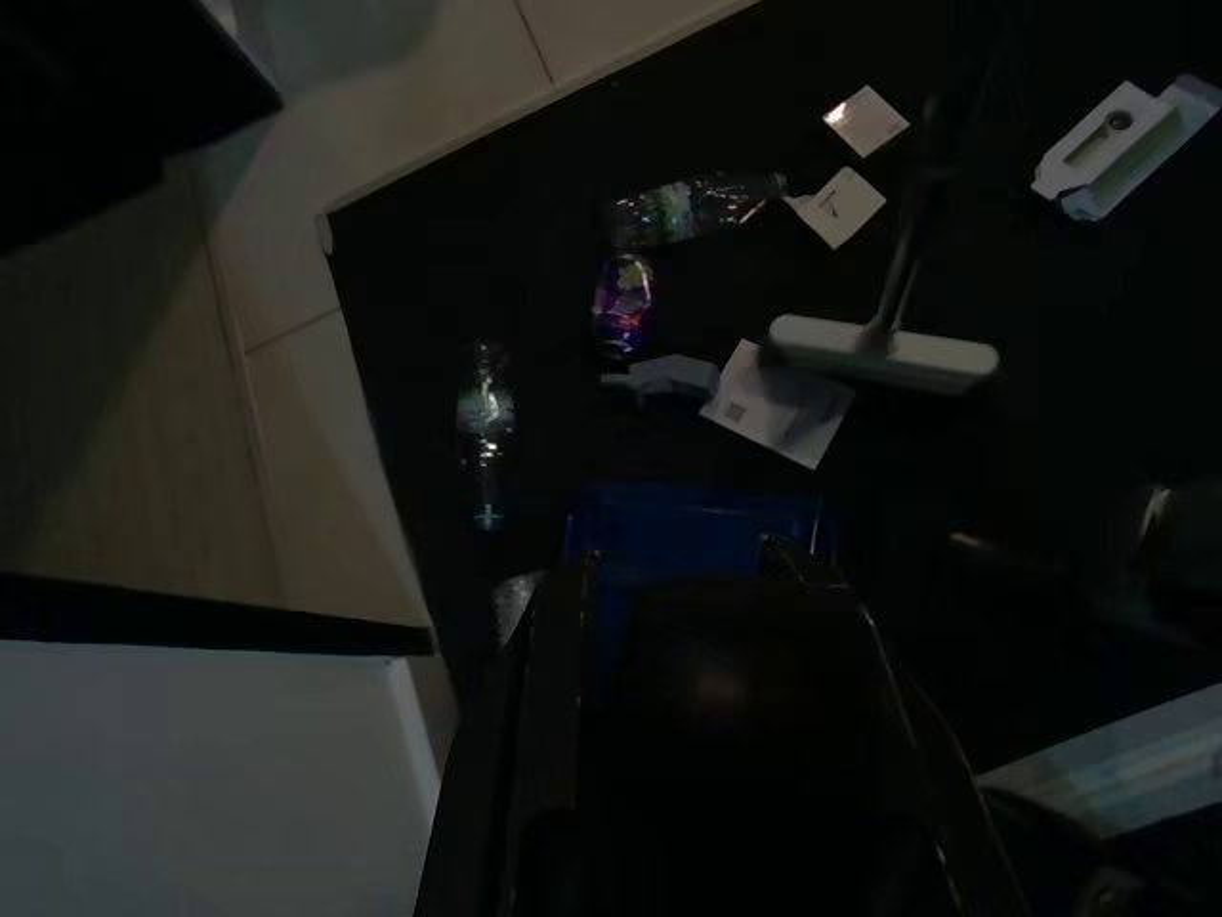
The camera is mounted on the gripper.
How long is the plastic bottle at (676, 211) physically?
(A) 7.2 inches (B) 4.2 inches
(A) 7.2 inches
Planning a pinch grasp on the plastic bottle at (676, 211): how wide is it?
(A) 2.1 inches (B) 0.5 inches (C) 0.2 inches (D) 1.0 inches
(A) 2.1 inches
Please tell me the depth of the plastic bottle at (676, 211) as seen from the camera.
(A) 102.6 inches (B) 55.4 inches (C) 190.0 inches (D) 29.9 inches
(D) 29.9 inches
